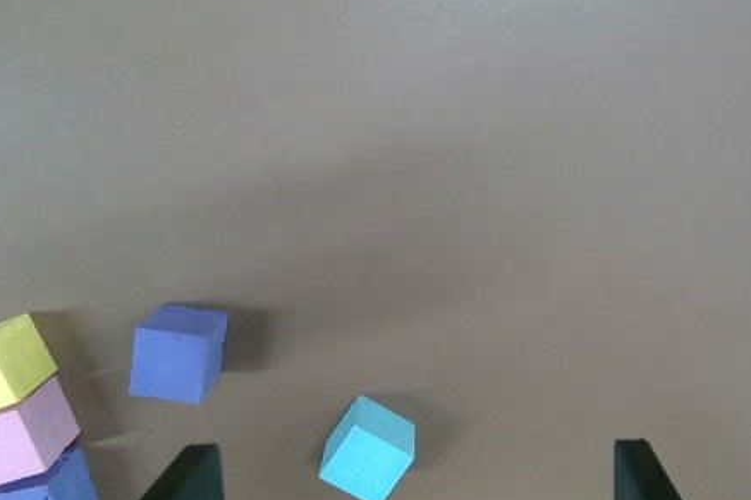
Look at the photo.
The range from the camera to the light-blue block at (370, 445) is 566 millimetres.
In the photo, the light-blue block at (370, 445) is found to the left of the gripper.
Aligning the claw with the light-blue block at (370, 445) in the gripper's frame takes 66 millimetres to the left and 189 millimetres down.
